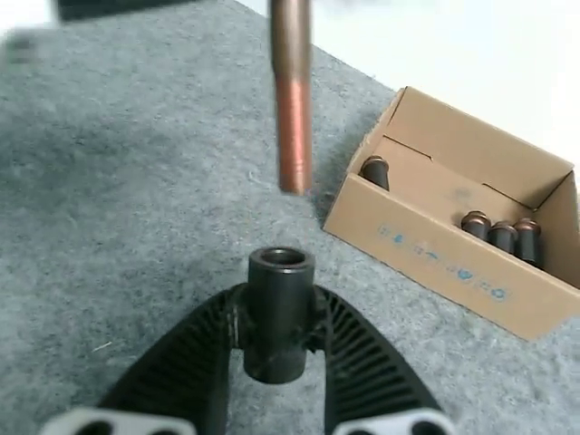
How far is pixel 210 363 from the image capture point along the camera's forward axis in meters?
0.089

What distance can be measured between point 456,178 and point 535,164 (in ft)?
0.200

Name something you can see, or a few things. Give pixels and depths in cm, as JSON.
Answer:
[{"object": "sleeve", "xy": [280, 292], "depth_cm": 10.7}]

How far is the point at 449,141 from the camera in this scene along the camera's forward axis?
356mm

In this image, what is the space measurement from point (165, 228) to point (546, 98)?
14.31 inches

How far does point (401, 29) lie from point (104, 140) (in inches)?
12.25

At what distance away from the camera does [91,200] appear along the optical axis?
0.243 meters

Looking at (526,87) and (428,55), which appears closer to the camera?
(526,87)

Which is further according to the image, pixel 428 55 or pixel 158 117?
pixel 428 55

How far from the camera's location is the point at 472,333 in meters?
0.251

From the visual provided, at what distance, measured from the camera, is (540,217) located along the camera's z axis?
33.9cm

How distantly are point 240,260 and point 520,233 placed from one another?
0.695ft

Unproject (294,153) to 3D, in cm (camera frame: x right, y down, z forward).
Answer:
(-0.1, -1.6, 9.9)

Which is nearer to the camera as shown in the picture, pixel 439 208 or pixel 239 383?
pixel 239 383

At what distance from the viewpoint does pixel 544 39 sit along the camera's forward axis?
1.194 feet

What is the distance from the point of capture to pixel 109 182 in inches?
10.08

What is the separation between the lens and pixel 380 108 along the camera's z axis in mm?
418

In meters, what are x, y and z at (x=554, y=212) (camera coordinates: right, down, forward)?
(0.198, -0.004, 0.321)
